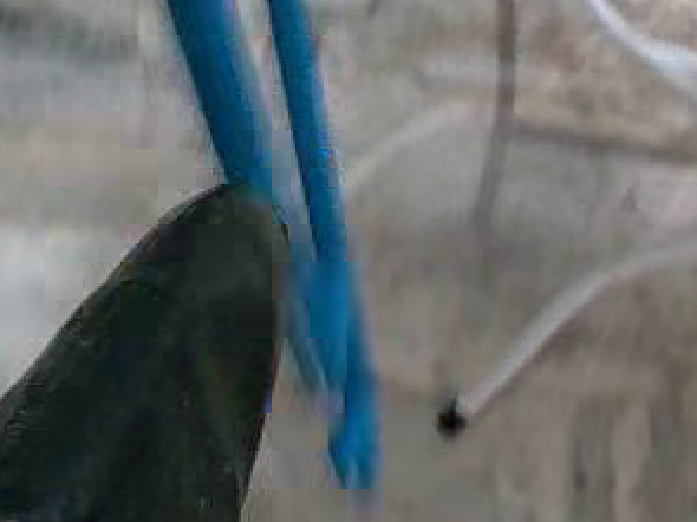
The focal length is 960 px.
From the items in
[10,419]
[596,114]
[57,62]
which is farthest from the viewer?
[596,114]

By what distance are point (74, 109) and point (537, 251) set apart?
1.618 feet

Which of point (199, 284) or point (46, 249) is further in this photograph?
point (46, 249)

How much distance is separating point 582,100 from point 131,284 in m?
0.999

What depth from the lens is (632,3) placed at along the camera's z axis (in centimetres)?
103.7

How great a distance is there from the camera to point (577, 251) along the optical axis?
1055mm

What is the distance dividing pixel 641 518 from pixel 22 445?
121.4 centimetres

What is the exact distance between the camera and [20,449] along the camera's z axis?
0.217 feet

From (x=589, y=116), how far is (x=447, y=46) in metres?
0.203

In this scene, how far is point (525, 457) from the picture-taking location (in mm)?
1063

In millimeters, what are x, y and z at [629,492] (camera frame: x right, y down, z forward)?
(345, 285, 1158)

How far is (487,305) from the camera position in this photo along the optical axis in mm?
1005

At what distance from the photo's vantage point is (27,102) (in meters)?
0.772

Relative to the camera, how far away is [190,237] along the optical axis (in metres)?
0.089

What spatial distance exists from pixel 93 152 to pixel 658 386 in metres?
0.721

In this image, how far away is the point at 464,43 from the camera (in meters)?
0.944

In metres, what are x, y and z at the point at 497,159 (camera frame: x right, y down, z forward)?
(0.154, -0.105, 0.984)

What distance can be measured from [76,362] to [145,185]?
765mm

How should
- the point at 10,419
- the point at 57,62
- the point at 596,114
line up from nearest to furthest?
the point at 10,419 → the point at 57,62 → the point at 596,114

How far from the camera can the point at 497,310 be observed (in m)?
1.013

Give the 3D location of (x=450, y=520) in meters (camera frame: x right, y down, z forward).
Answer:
(0.109, 0.274, 1.024)

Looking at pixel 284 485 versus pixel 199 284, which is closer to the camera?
pixel 199 284

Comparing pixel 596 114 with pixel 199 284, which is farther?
pixel 596 114
